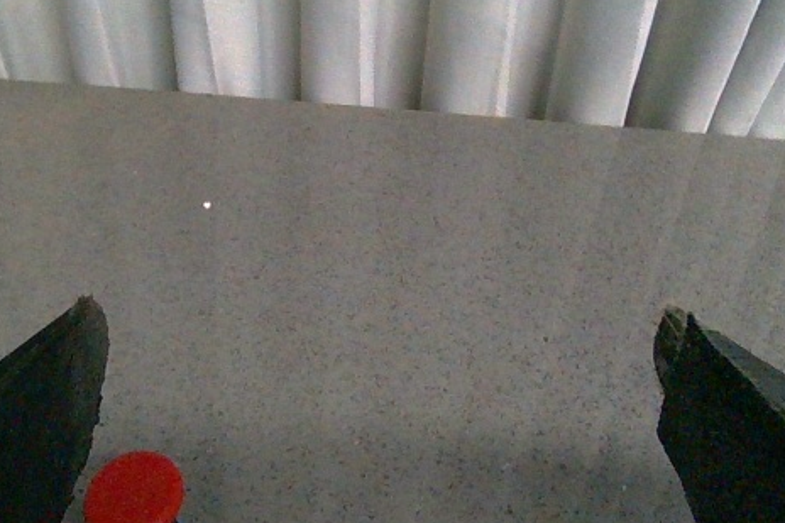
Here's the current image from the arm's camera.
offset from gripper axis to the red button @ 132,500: left by 7.9 cm / down by 16.6 cm
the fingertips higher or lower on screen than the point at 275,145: lower
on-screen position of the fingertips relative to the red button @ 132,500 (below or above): above
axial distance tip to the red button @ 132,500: 8.6 cm
